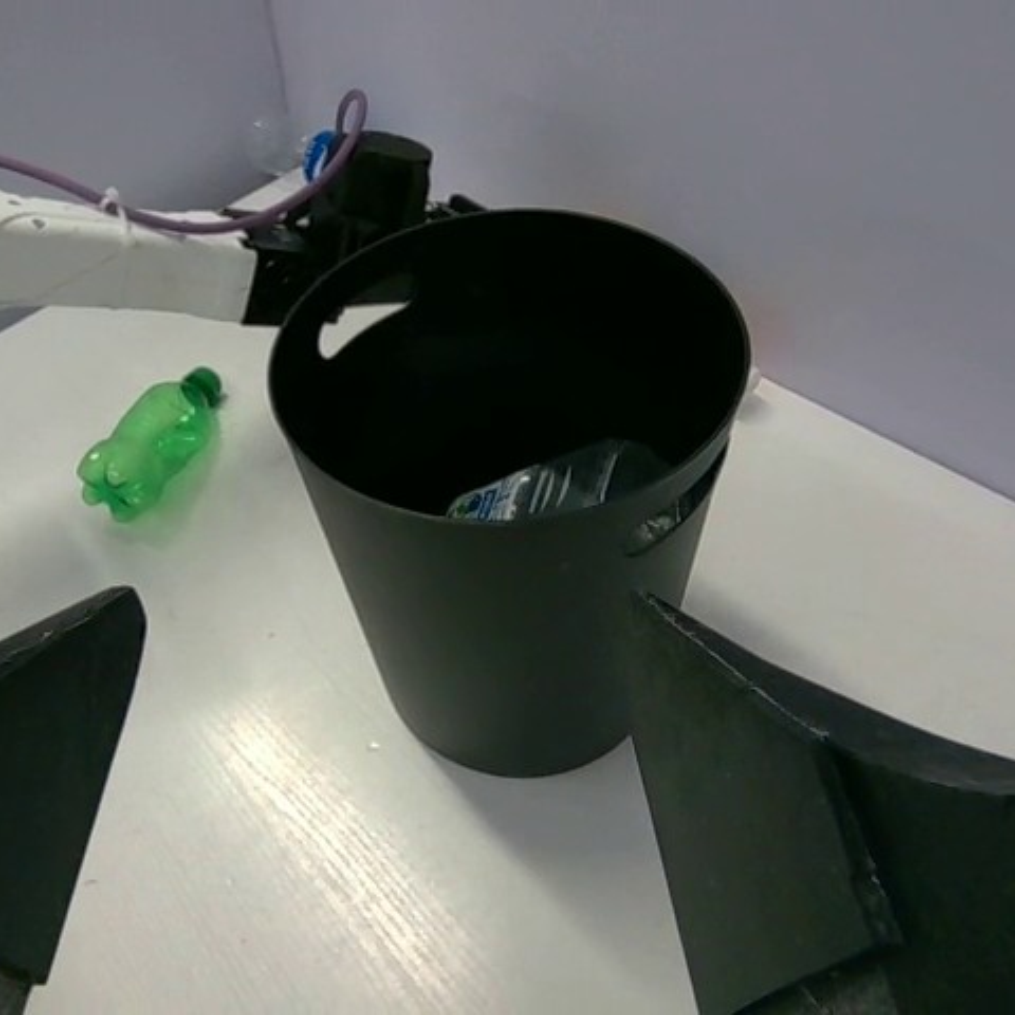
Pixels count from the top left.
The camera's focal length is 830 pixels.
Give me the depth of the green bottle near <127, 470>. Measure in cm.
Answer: I'd say 60.9 centimeters.
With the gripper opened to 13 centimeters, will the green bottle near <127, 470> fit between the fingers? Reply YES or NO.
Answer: YES
